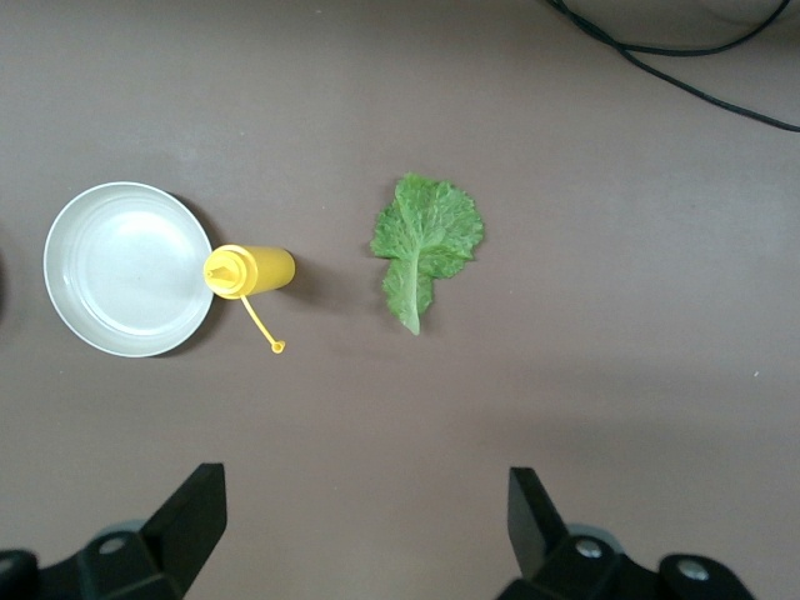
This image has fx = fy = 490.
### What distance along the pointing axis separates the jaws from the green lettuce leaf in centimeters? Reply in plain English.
About 38.4 cm.

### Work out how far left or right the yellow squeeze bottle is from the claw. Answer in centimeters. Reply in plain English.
Maybe 12.8 cm left.

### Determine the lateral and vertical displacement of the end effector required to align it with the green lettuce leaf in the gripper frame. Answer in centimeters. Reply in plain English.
4.3 cm right and 9.4 cm up should do it.

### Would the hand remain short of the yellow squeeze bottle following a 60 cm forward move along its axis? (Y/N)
N

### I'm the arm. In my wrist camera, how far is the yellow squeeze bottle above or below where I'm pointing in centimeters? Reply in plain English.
Jog 5.6 cm up.

